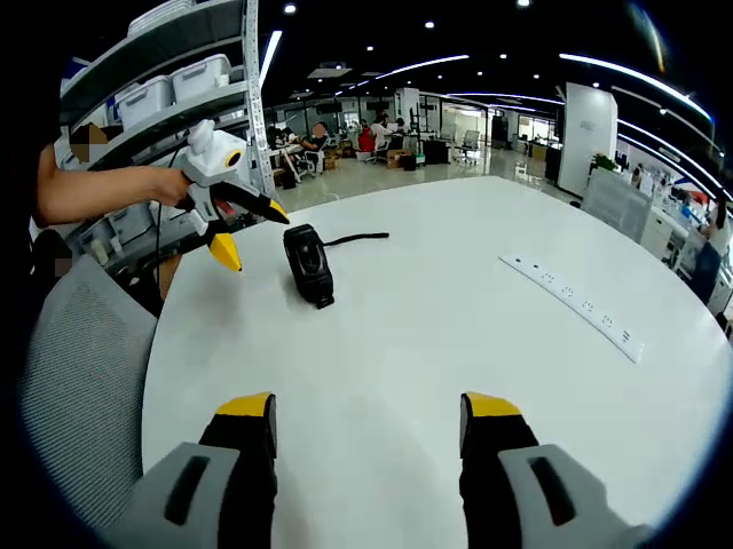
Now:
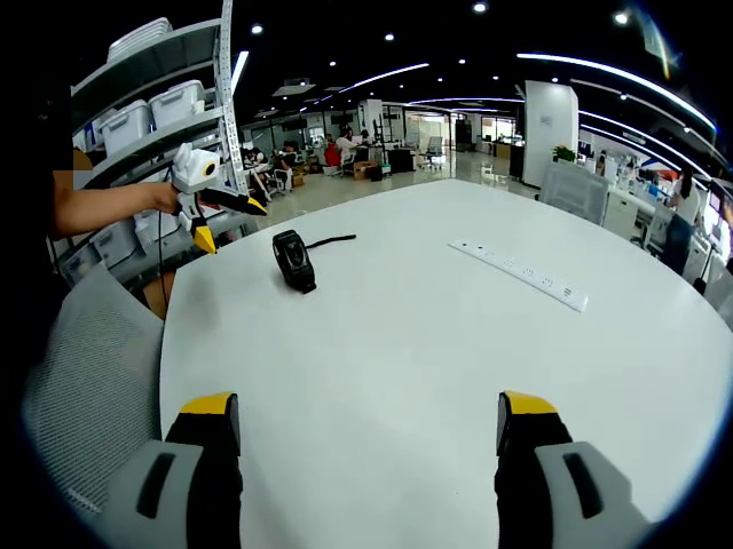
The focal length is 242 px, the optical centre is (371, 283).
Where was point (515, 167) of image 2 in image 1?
[552, 170]
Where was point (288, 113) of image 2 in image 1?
[322, 96]
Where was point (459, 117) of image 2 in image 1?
[497, 113]
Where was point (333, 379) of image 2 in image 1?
[343, 438]
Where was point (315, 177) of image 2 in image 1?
[347, 162]
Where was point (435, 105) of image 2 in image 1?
[473, 99]
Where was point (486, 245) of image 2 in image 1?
[538, 263]
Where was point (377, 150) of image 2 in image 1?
[412, 139]
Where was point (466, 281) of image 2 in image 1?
[518, 312]
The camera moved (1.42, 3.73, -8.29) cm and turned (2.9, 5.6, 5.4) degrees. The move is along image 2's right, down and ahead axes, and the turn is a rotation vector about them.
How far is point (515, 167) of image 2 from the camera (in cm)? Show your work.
Match in image 1: (552, 170)
Lens distortion: too large to triangulate
Estimated depth ≈ 443.6 cm
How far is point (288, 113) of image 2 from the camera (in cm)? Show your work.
Match in image 1: (322, 96)
Lens distortion: too large to triangulate
Estimated depth ≈ 487.0 cm
